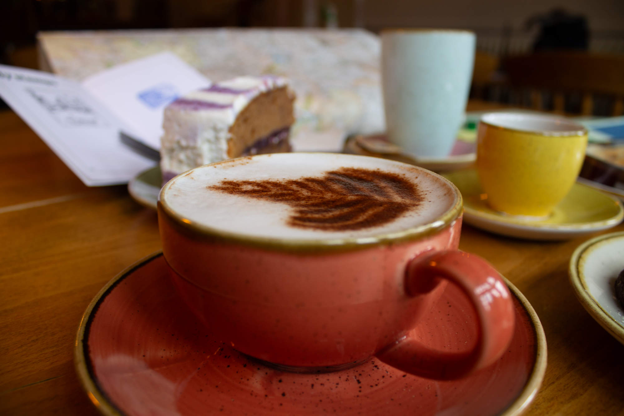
[INFO] longest side of the pink saucer located at (225,380): 0.160 metres.
[INFO] closer: the slice of cake located at (226,124) or the pink coffee cup located at (332,283): The pink coffee cup.
